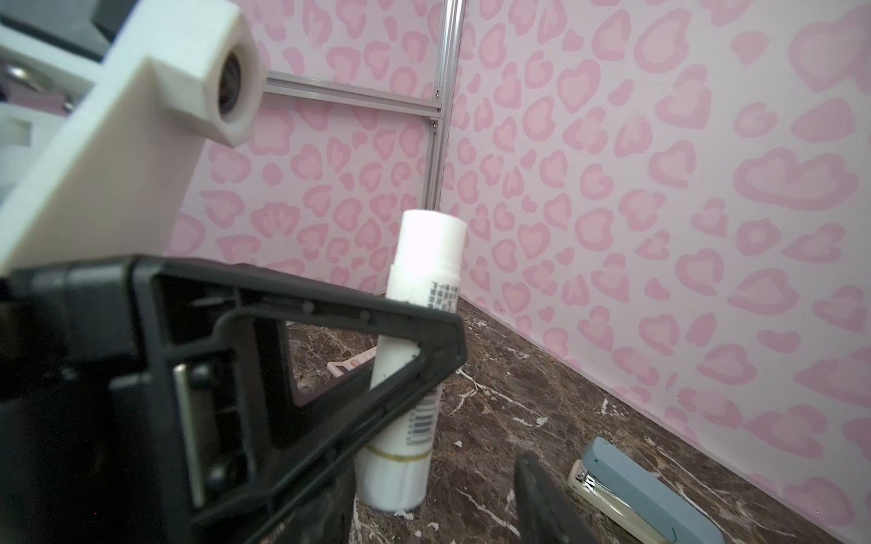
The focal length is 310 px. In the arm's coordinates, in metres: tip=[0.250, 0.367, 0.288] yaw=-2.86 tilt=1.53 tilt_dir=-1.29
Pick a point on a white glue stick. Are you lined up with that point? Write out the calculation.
White glue stick: at (424, 270)
Where the gripper would land, going straight down: (427, 460)
Offset right in the image ≈ -0.006 m
Offset up in the image ≈ 0.028 m
Image right, in the arm's axes = (cos(yaw), sin(yaw)) = (cos(-2.86), sin(-2.86)) = (-0.961, -0.278)
Image up, in the arm's axes = (-sin(yaw), cos(yaw)) = (0.278, -0.961)
Move = offset right * image right + offset up * image up = -0.006 * (-0.961, -0.278) + 0.028 * (0.278, -0.961) = (0.014, -0.025) m
Target = tip + move = (0.250, 0.367) + (0.014, -0.025) = (0.264, 0.342) m
Length of the move = sqrt(0.014^2 + (-0.025)^2) = 0.029 m
Lined up (within 0.02 m)? 0.029 >= 0.02, so no
